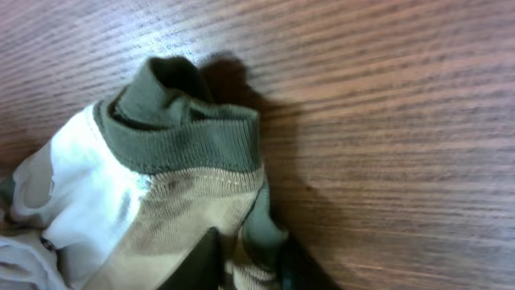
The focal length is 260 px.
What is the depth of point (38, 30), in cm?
11.2
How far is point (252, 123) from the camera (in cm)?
7.4
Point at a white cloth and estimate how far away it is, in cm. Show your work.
Pixel: (79, 192)
Opposite edges: (41, 149), (118, 241)
Span in the image = sqrt((118 - 41)**2 + (241 - 149)**2) = 120 px
Physical span ~ 5.5 cm
Distance from the camera = focal length * physical span / span in the image = 260 * 5.5 / 120 = 11.9 cm
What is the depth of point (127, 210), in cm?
10.0
